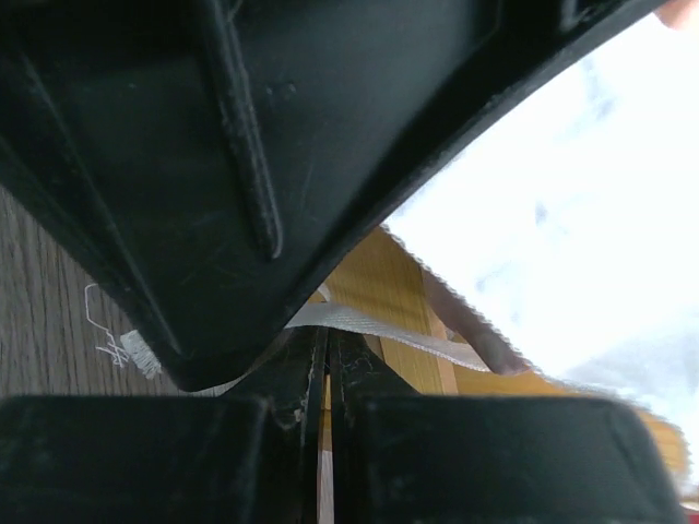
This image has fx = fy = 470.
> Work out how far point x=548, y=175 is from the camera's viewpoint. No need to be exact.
About 8 centimetres from the camera.
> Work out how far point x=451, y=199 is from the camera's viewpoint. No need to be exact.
About 8 centimetres from the camera.
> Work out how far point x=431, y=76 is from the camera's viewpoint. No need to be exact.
About 6 centimetres from the camera.
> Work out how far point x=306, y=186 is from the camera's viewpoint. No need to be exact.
About 7 centimetres from the camera.
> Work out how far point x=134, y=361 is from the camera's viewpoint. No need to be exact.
About 17 centimetres from the camera.
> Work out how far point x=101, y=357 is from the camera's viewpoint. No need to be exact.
About 16 centimetres from the camera.
